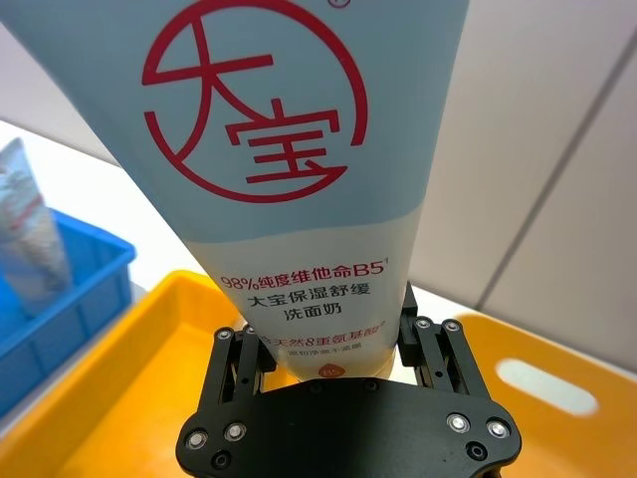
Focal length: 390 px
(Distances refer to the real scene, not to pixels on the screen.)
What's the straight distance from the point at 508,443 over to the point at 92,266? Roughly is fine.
approximately 407 mm
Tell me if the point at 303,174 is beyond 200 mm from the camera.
no
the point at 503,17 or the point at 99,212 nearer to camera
the point at 503,17
